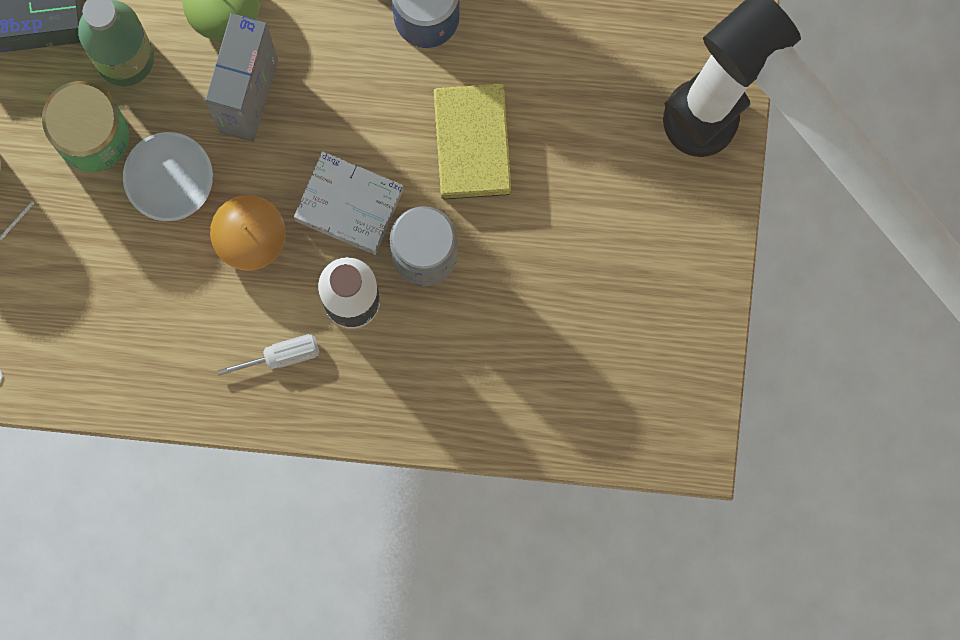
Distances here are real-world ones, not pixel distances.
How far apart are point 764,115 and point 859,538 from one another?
974 millimetres

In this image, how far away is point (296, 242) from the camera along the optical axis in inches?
128.56

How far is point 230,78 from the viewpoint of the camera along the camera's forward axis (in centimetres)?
308.9

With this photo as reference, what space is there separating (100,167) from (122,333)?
6.53 inches

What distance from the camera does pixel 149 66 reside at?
3.266m

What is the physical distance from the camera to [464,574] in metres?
4.101

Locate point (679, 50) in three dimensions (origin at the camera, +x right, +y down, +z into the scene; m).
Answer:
(0.200, -0.270, 3.288)

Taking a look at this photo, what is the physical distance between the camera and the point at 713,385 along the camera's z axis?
3.253 meters

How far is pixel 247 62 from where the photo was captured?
309.0 cm

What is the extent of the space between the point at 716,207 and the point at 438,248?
31.2 cm

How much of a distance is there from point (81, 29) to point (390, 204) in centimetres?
35.1

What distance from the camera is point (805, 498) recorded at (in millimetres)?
4113

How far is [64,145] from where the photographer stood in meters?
3.163

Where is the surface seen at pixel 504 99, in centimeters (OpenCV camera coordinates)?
(2.4, -21.8, 325.0)
